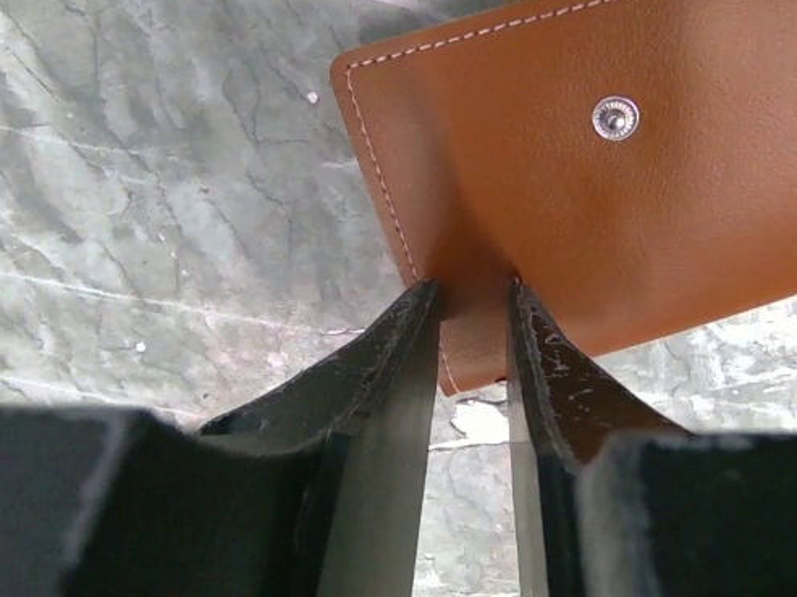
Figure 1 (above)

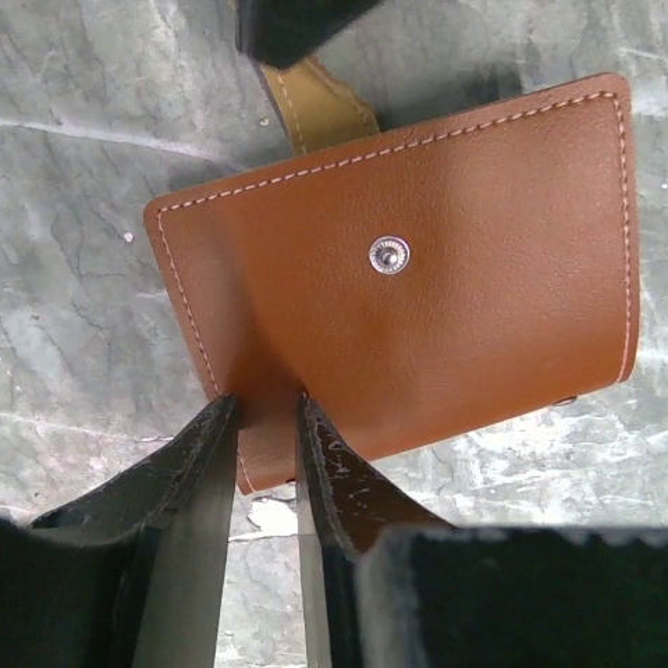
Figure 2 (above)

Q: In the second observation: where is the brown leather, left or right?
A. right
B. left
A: A
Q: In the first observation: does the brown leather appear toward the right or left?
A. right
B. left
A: A
